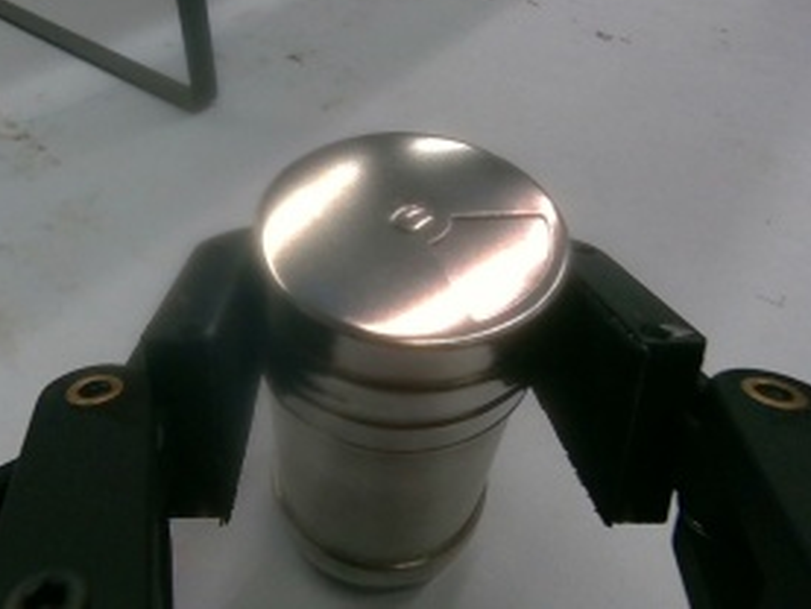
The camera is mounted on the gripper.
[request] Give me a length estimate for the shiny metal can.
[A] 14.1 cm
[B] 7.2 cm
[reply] B
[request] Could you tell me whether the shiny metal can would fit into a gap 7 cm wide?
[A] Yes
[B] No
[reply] A
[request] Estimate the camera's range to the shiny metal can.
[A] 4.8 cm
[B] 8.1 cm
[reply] B
